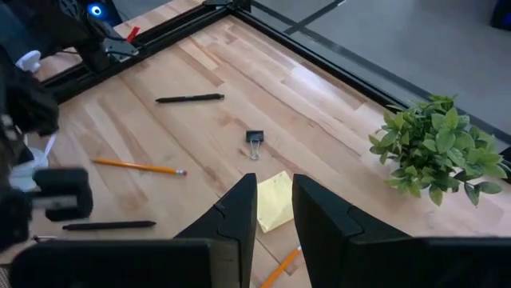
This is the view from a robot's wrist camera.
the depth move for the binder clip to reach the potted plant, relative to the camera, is closer
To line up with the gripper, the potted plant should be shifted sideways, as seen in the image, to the left.
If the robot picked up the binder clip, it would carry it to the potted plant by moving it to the right in the frame.
